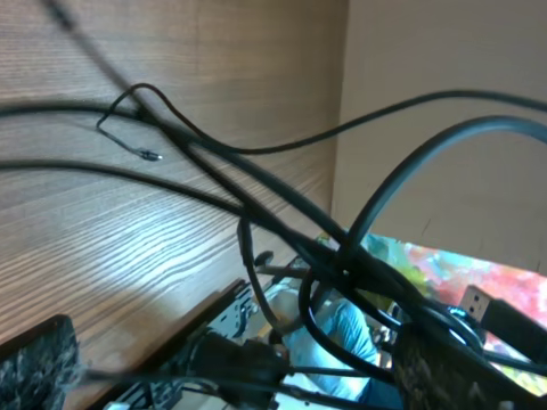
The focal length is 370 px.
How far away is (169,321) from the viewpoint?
51.3 centimetres

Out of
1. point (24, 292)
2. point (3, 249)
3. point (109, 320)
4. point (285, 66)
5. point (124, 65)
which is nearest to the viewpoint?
point (3, 249)

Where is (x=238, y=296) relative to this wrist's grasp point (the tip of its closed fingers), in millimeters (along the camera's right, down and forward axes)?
(-51, 123, 534)

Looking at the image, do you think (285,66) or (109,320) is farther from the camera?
(285,66)

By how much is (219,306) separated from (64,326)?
1.737 feet

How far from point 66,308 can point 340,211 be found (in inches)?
28.07

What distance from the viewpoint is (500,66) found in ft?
2.27

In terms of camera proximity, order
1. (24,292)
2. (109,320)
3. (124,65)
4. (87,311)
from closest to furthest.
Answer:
(24,292)
(124,65)
(87,311)
(109,320)

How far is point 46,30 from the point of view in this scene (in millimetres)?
289

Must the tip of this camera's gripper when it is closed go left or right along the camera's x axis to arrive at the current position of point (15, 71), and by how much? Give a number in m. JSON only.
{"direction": "left", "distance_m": 0.197}

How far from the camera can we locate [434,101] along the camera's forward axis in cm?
76.4

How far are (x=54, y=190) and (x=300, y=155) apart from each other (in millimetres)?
496

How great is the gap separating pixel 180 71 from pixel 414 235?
676 millimetres

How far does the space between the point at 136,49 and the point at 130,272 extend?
25.1 cm

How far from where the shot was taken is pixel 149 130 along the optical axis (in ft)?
1.33

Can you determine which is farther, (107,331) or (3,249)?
(107,331)

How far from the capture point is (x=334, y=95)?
0.81 m

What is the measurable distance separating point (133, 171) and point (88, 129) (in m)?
0.07

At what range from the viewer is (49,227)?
0.33m

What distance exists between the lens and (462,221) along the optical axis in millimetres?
826

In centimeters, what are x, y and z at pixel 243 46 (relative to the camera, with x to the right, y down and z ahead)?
(-4.3, -22.3, 51.5)

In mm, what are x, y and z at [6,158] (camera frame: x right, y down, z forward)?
(-221, -38, 284)

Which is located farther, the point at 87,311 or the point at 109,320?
the point at 109,320

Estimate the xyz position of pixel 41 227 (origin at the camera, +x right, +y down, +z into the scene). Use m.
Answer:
(-0.214, 0.021, 0.322)

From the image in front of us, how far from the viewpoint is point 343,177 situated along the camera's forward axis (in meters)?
0.92

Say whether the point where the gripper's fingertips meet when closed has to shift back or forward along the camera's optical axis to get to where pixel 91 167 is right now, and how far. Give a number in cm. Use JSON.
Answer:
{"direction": "forward", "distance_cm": 26.0}

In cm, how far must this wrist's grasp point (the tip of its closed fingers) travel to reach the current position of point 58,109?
30.8
